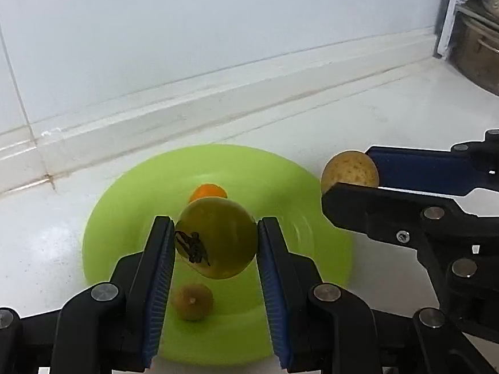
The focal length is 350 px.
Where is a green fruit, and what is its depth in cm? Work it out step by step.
Position in the image: (214, 233)
Edge pixels: (187, 206), (246, 266)
Size in the image = √((246 - 187)² + (266 - 206)²) = 84 px
Physical size ≈ 2.8 cm
Distance from the camera = focal length × physical size / size in the image = 350 × 2.8 / 84 = 11.7 cm
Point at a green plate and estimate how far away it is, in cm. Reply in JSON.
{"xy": [268, 184], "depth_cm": 32.0}
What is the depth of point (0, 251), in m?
0.265
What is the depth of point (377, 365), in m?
0.052
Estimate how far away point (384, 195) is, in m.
0.108
